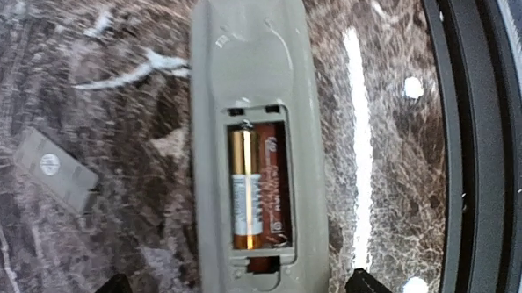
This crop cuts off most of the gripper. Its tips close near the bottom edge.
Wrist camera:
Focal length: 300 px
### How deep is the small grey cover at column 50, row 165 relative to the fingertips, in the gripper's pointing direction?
around 2.1 inches

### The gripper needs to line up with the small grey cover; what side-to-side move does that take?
left by 3.8 inches

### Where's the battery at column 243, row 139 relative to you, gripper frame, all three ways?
right by 0.0 inches; up by 1.6 inches; forward by 1.3 inches

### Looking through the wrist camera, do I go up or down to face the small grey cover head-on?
up

